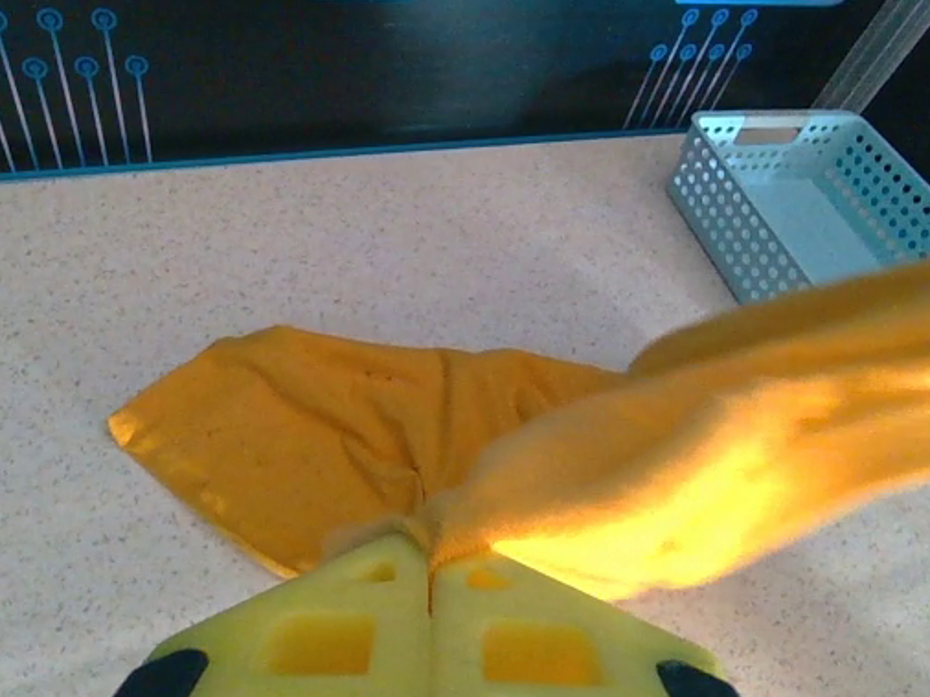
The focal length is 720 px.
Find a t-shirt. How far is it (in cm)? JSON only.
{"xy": [350, 433], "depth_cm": 48.9}
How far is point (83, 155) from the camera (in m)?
0.61
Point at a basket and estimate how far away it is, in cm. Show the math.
Position in the image: (807, 192)
Edges: (684, 218), (909, 161)
Span in pixels = sqrt((909 - 684)^2 + (218 - 161)^2) = 232 px
Real span: about 22.4 cm
Depth = focal length * real span / span in pixels = 720 * 22.4 / 232 = 69.5 cm
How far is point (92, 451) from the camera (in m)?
0.45
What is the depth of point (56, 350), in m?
0.49
